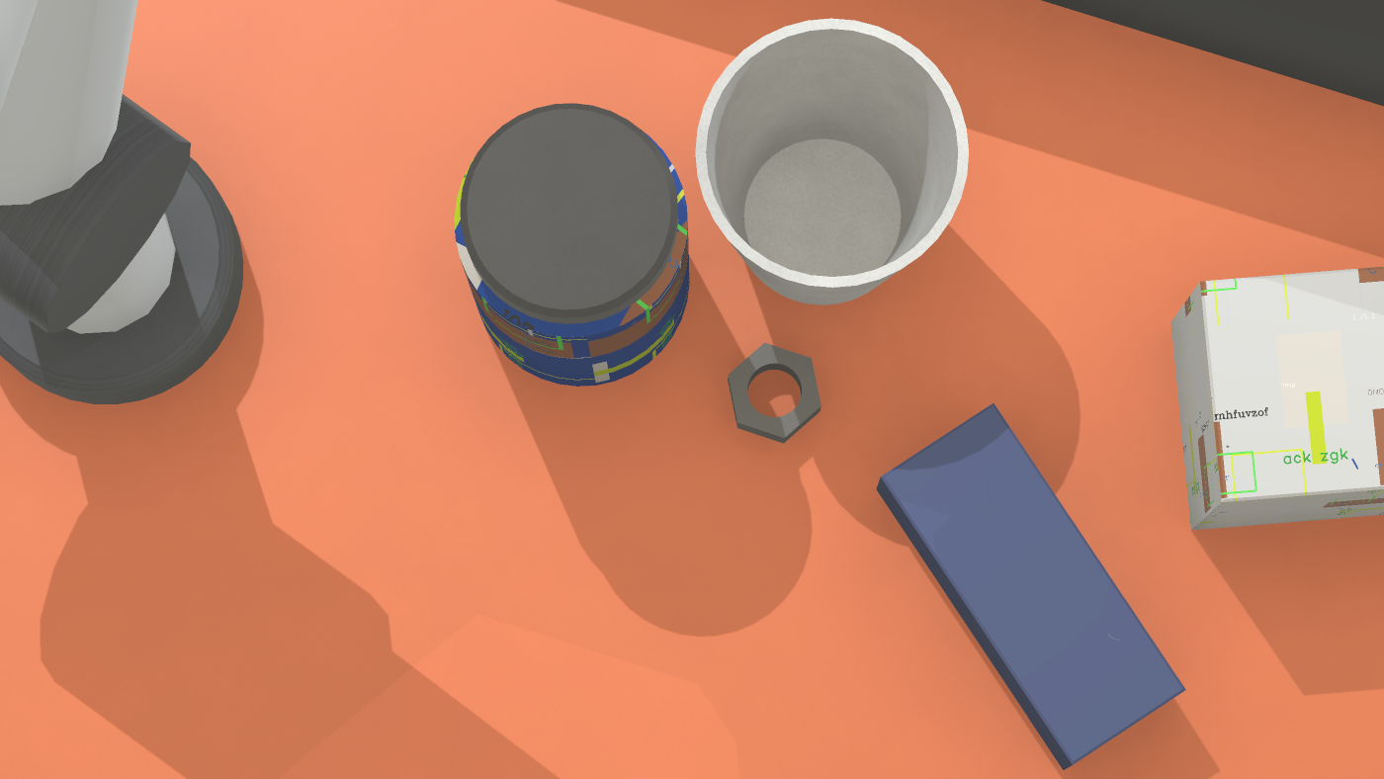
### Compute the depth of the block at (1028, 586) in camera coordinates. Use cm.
127

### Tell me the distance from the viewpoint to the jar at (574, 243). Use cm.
119

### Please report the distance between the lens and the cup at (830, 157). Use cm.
132

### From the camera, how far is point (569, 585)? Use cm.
130

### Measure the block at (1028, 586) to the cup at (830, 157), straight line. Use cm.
15

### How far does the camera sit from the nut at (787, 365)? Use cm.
130

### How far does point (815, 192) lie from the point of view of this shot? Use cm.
131

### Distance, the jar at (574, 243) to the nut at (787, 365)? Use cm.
13

